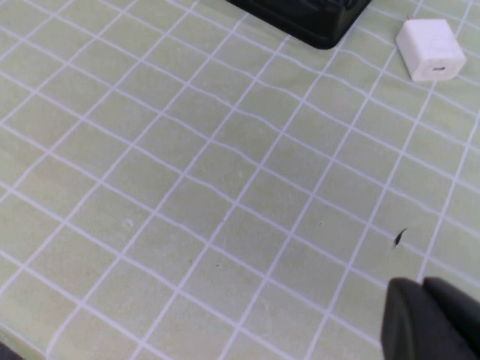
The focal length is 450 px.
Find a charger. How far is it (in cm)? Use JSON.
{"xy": [431, 49], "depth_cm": 42.1}
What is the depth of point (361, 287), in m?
0.328
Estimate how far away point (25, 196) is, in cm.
32.8
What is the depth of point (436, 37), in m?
0.430
